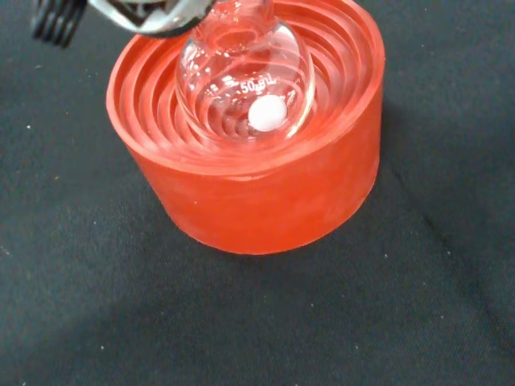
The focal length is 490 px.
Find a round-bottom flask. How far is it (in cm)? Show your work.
Pixel: (245, 72)
Endpoints: (176, 69), (313, 69)
Size in the image = 313 - 176 = 137 px
True size ≈ 4.6 cm
Depth = focal length · true size / size in the image = 490 · 4.6 / 137 = 16.5 cm
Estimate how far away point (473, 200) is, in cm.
18.0
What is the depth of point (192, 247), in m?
0.188
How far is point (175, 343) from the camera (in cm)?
16.7
